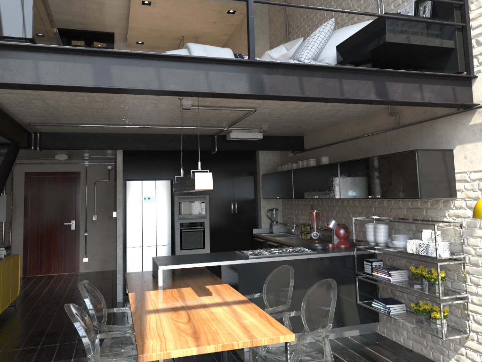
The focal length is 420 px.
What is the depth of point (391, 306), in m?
4.216
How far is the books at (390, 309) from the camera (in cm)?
422.4
